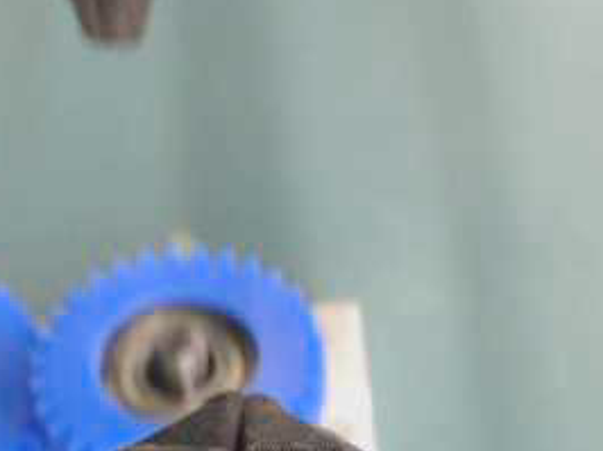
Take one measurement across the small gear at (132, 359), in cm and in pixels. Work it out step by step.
Actual span ≈ 5.8 cm
Edge pixels: (33, 384), (313, 316)
Span in the image = √((313 - 33)² + (384 - 316)²) = 288 px
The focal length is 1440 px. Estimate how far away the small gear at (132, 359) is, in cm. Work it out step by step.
Depth = focal length × actual span / span in the image = 1440 × 5.8 / 288 = 29.0 cm
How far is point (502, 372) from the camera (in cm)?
38.1
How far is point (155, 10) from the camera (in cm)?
46.8
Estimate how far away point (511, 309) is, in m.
0.393
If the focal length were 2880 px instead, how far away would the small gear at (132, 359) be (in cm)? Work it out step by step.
Depth = focal length × actual span / span in the image = 2880 × 5.8 / 288 = 58.0 cm
